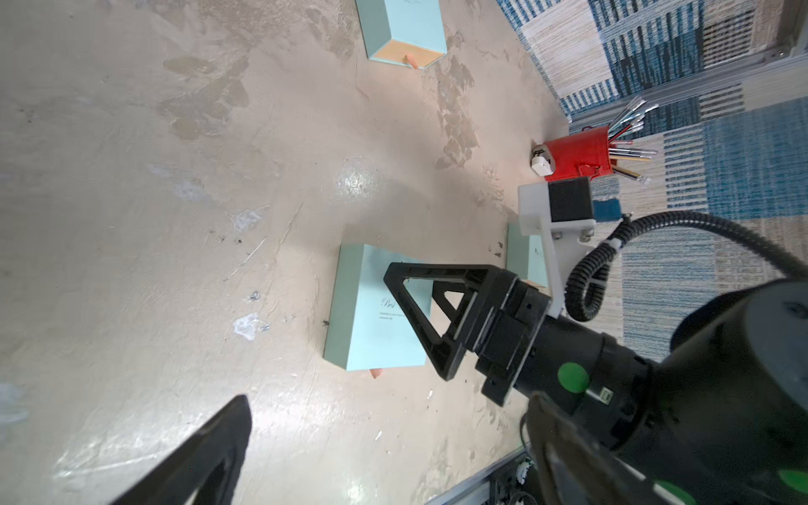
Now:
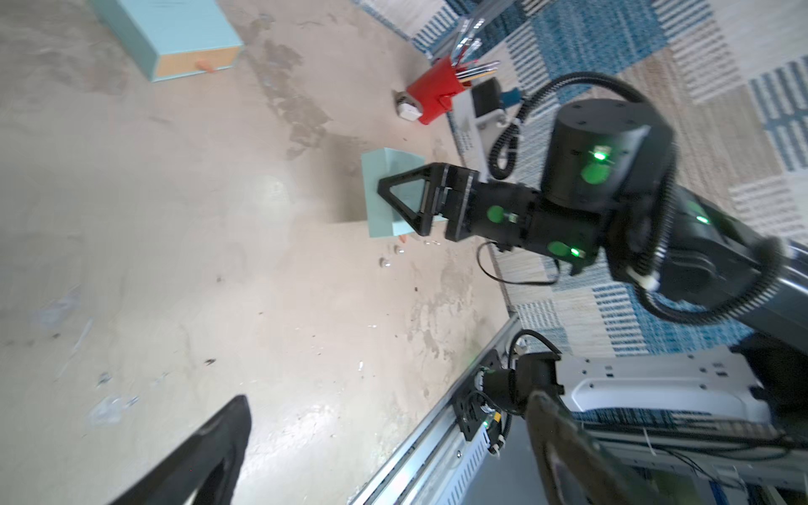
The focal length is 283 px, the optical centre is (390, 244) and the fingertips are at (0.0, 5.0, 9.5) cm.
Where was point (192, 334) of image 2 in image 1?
[322, 291]
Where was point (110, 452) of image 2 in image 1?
[236, 365]
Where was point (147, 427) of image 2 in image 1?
[266, 358]
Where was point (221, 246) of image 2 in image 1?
[365, 222]
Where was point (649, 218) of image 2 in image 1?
out of view
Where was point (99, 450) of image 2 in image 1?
[230, 358]
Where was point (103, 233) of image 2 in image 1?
[296, 170]
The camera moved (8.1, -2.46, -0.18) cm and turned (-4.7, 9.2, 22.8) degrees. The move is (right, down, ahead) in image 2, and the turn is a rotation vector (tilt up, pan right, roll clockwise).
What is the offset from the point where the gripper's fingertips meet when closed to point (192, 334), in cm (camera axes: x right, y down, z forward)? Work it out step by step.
Same point in image 1: (322, 291)
Lens distortion: small
Without the rotation = (322, 291) rotated by (4.7, -9.2, -22.8) degrees = (294, 302)
Shift in x = 294 - 192 = 102 px
Pixels from centre = 294 - 390 = -96 px
Depth = (focal length * move right - pixels from centre * move ahead) / shift = (283 * 8.1 - (-96) * (-0.18)) / 102 = (2292.3 - 17.28) / 102 = 2275.02 / 102 = 22.3 cm
Right of the camera ~ -15.6 cm
Down from the camera ~ 6.6 cm
From the fingertips = (right, down, depth) - fingertips = (-15.6, 6.6, 22.3) - (0.0, 5.0, 9.5) = (-15.6, 1.6, 12.8) cm
Between the fingers? no
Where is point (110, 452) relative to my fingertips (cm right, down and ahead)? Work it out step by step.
Same point in image 1: (236, 365)
Lens distortion: small
Without the rotation = (236, 365) rotated by (4.7, -9.2, -22.8) degrees = (241, 409)
Shift in x = 241 - 110 = 131 px
Pixels from centre = 241 - 390 = -149 px
Depth = (focal length * move right - pixels from centre * move ahead) / shift = (283 * 8.1 - (-149) * (-0.18)) / 131 = (2292.3 - 26.82) / 131 = 2265.48 / 131 = 17.3 cm
Right of the camera ~ -17.1 cm
Down from the camera ~ 12.0 cm
From the fingertips = (right, down, depth) - fingertips = (-17.1, 12.0, 17.3) - (0.0, 5.0, 9.5) = (-17.1, 7.0, 7.8) cm
Between the fingers? no
